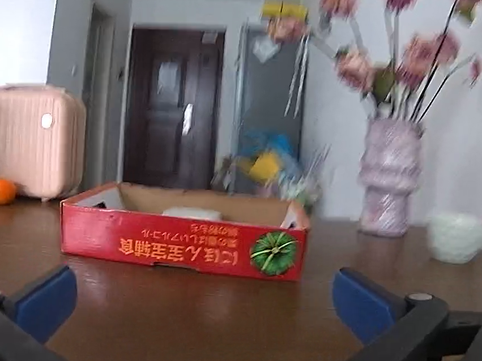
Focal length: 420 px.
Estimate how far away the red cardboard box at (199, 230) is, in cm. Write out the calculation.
True size ≈ 31.9 cm
Endpoints: (61, 213), (305, 244)
Size in pixels = √((305 − 61)² + (244 − 213)²) = 246 px
Distance from the camera = focal length × true size ÷ size in pixels = 420 × 31.9 ÷ 246 = 54.5 cm
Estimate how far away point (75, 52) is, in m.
3.467
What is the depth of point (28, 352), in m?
0.065
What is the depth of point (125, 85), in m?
5.097
